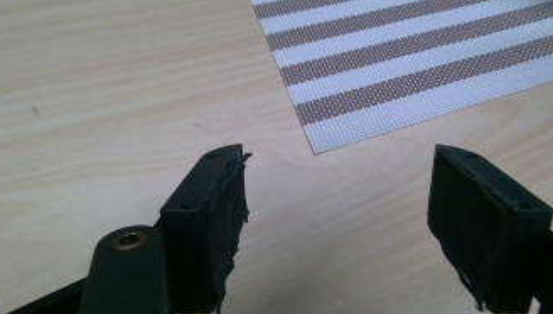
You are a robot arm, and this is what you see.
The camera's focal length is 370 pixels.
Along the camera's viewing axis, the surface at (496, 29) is 7.3 inches out.
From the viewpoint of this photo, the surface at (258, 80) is 6.8 inches away.
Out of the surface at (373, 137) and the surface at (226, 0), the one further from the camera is the surface at (226, 0).
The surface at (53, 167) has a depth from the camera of 6.0 inches.
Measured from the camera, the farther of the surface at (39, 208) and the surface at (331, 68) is the surface at (331, 68).
